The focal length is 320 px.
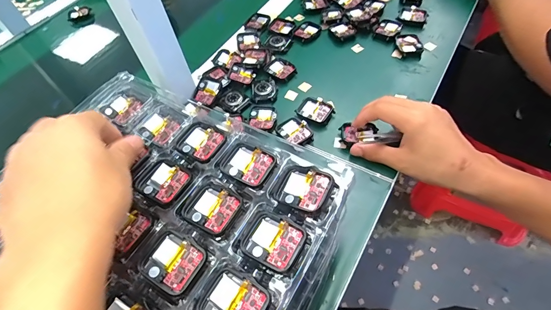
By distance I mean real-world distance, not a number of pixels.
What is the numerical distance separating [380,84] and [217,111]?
9.36 inches

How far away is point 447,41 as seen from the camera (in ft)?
1.622

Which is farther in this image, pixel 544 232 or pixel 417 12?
pixel 417 12

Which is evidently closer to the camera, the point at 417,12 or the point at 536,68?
the point at 536,68

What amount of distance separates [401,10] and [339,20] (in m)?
0.107

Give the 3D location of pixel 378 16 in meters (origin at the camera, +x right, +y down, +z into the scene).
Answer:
(0.170, -0.228, 0.527)

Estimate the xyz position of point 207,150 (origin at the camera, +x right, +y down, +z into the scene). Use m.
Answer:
(-0.062, -0.004, 0.290)

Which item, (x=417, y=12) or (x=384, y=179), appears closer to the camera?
(x=384, y=179)

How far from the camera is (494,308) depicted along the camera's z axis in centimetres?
90.4

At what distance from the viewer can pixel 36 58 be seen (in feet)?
2.206

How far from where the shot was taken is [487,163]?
1.109ft

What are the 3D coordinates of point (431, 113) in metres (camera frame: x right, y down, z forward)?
(0.166, -0.045, 0.340)

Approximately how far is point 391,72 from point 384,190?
20.2 cm

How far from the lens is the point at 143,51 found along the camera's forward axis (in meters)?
0.389

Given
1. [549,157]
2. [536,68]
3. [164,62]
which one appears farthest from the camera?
[549,157]

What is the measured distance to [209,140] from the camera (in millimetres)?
296

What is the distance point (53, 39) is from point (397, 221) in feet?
3.512

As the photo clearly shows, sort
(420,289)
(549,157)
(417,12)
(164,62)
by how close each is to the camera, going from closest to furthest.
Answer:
(164,62), (417,12), (549,157), (420,289)

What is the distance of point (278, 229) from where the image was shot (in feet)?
0.779

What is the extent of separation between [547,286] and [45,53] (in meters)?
1.408

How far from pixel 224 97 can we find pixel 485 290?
3.157ft

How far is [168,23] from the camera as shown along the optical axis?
0.378 m

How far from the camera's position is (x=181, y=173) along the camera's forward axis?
27.6 cm
